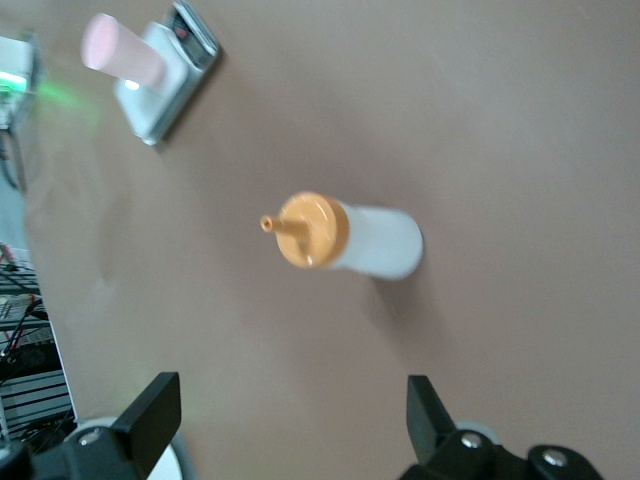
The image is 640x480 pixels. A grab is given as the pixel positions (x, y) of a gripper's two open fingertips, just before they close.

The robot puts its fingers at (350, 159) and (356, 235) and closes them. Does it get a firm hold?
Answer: No

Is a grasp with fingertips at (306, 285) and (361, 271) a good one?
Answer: No

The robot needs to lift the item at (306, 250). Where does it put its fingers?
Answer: [[292, 190], [300, 270]]

